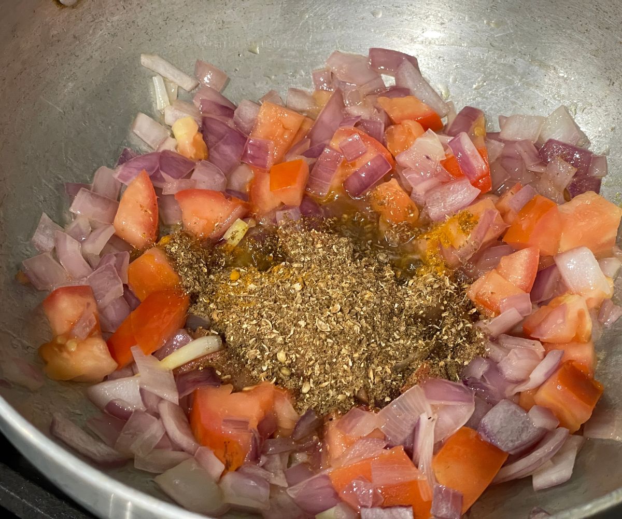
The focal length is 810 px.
[INFO] the diced tomato piece at (385, 490) real-world length: 25 millimeters
[INFO] the white onion piece at (534, 456) real-world length: 22 millimeters
[INFO] the ground spice mound real-world length: 82 millimeters
[INFO] the diced onion piece at (85, 443) real-world length: 20 millimeters
[INFO] the ground spice mound depth (from camera): 216 millimeters
